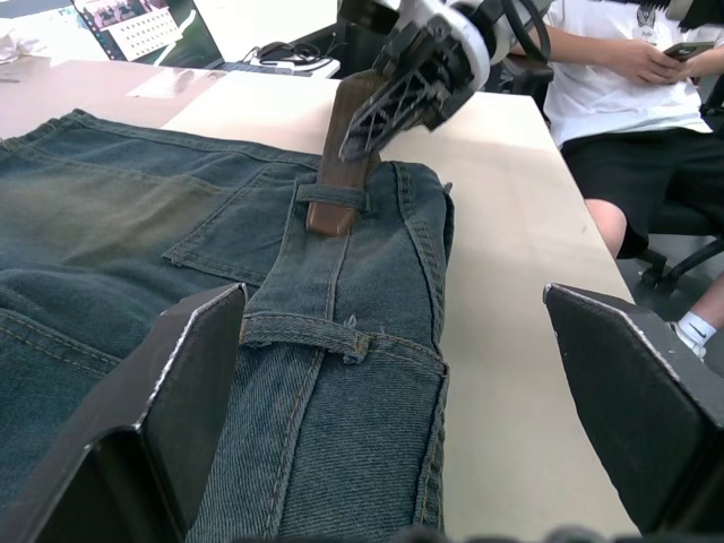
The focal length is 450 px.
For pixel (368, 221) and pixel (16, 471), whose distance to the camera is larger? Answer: Pixel (368, 221)
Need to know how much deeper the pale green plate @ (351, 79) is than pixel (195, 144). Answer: Not in frame
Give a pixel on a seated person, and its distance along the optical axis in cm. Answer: (634, 102), 97.4 cm
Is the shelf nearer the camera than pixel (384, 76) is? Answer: No shelf in this image
